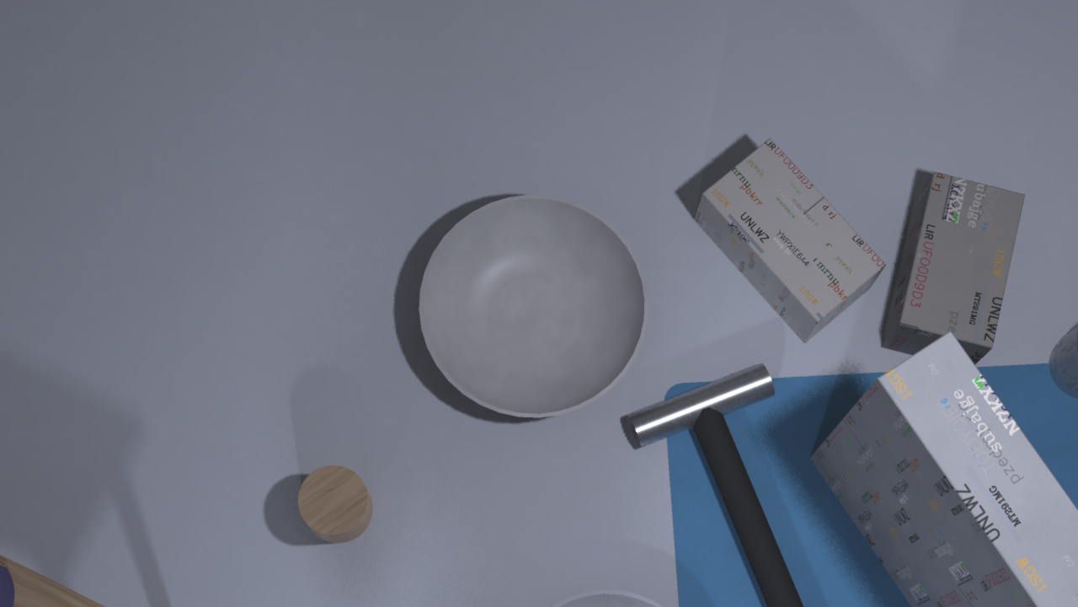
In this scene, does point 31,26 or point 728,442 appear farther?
point 31,26

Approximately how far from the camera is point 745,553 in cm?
147.4

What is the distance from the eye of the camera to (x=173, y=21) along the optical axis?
5.210 ft

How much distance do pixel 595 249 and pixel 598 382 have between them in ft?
0.348

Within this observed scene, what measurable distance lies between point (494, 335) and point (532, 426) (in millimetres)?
76

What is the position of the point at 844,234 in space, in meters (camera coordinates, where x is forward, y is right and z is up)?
(1.473, 0.227, 0.051)

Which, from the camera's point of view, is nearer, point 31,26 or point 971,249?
point 971,249

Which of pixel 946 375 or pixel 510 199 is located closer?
pixel 946 375

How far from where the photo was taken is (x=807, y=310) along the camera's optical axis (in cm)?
146.0

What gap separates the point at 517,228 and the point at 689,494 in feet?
0.797

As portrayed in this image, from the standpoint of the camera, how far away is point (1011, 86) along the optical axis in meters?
1.579

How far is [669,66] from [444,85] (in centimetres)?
18.1

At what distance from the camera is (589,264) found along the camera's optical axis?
1.529 meters

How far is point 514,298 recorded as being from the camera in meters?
1.531

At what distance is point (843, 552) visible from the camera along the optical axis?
1.489 metres

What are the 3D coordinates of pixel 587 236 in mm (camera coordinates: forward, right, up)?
(1522, 37, 52)

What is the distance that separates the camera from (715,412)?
1489mm

